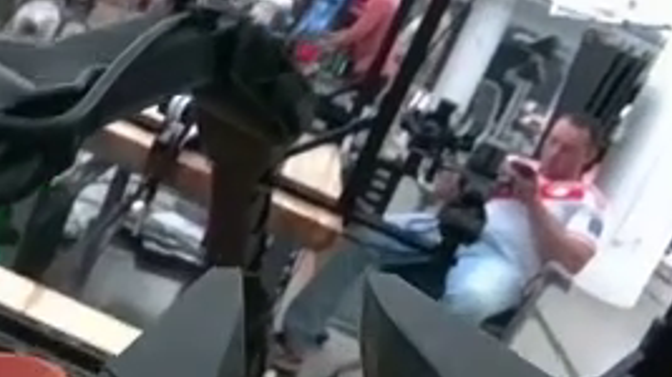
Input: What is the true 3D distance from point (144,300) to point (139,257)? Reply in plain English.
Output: It comes to 0.29 m.
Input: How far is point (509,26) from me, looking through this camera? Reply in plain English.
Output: 4.84 m, roughly.
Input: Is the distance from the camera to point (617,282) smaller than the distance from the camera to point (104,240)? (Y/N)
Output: N
